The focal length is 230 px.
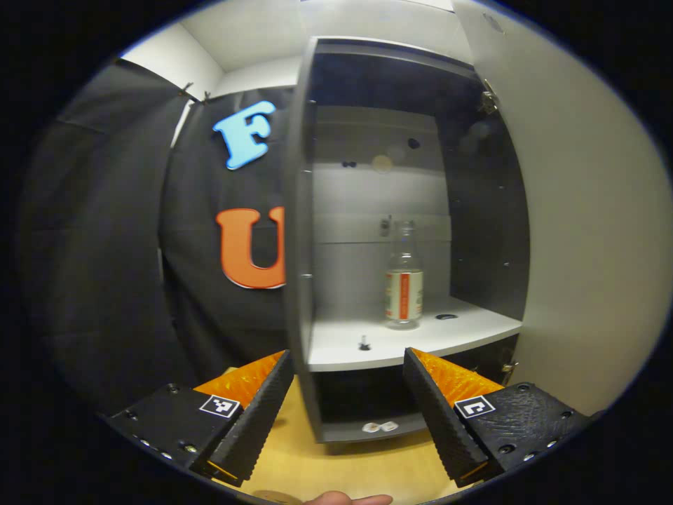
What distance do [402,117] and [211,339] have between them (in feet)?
3.27

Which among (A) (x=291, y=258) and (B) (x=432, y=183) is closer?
(A) (x=291, y=258)

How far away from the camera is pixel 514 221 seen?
0.883 feet

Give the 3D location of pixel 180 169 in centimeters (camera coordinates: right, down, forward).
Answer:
(-59.8, -35.4, 64.3)

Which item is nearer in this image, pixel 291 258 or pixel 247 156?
pixel 291 258

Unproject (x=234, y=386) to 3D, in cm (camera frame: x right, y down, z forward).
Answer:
(-5.5, 7.8, 8.8)

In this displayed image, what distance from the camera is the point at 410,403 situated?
30.2 cm

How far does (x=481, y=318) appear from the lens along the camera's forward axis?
1.025 ft

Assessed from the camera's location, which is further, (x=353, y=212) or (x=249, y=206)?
(x=249, y=206)

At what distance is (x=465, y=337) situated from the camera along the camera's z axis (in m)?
0.26

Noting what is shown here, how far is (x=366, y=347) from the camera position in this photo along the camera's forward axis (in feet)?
0.85

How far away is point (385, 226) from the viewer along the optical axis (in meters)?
0.48

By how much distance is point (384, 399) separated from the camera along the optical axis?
32.7cm

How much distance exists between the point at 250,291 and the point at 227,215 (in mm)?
280

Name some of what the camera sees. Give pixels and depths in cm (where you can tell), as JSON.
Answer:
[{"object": "clear glass bottle", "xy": [404, 284]}, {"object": "smooth white shelf", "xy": [357, 347], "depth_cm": 26.5}, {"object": "open cabinet", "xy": [301, 210]}]

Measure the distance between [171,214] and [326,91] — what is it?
0.68 metres

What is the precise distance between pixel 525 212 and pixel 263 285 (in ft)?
2.21

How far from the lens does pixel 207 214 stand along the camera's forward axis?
2.135 feet
